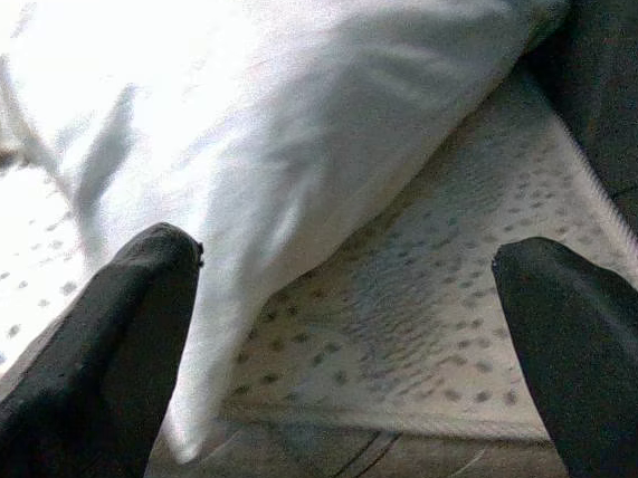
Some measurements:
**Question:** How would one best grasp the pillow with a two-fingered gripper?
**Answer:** Pinch a corner or edge gently.

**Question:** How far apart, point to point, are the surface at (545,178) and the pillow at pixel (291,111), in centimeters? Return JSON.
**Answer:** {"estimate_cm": 30.0}

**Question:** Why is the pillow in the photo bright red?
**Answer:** It is white, not red.

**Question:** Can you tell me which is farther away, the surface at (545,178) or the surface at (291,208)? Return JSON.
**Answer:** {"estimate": "surface at (545,178)"}

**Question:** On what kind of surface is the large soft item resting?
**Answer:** It is resting on a pale fabric surface patterned with small dark spots.

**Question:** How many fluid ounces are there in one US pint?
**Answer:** There are 16 US fluid ounces in one US pint.

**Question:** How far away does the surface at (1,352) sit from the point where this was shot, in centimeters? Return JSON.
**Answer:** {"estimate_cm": 26.2}

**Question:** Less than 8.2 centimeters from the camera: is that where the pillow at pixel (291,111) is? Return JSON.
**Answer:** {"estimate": false}

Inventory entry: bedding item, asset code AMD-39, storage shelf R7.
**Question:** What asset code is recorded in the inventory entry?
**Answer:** AMD-39

